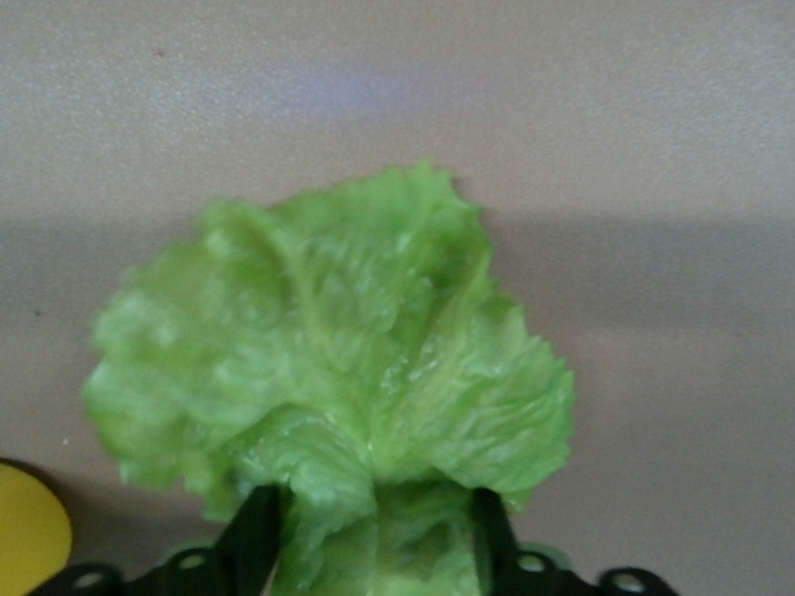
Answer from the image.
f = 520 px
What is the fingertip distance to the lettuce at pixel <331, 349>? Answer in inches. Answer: approx 2.6 in
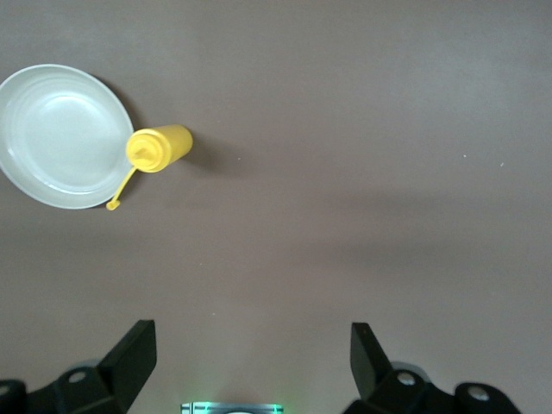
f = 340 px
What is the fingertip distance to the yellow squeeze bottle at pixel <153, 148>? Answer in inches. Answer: approx 9.8 in
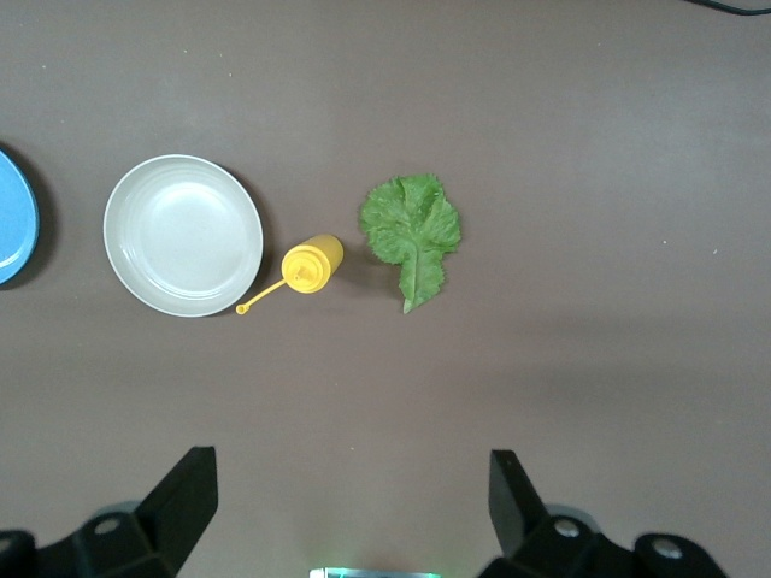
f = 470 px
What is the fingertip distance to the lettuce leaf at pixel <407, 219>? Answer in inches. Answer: approx 16.8 in
